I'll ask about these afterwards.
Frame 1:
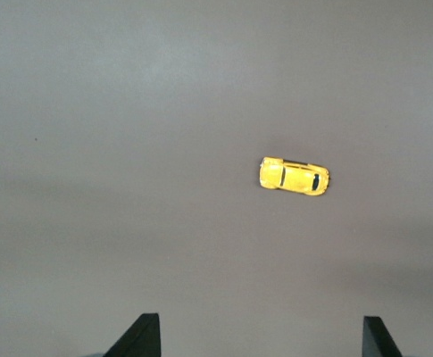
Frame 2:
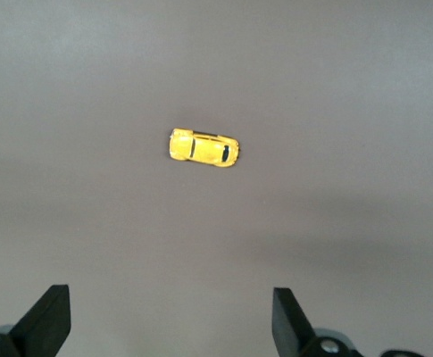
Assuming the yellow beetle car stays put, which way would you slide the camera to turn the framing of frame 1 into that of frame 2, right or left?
right
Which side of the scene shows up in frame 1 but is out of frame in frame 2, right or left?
left
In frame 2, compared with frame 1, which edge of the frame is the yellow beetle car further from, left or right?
right
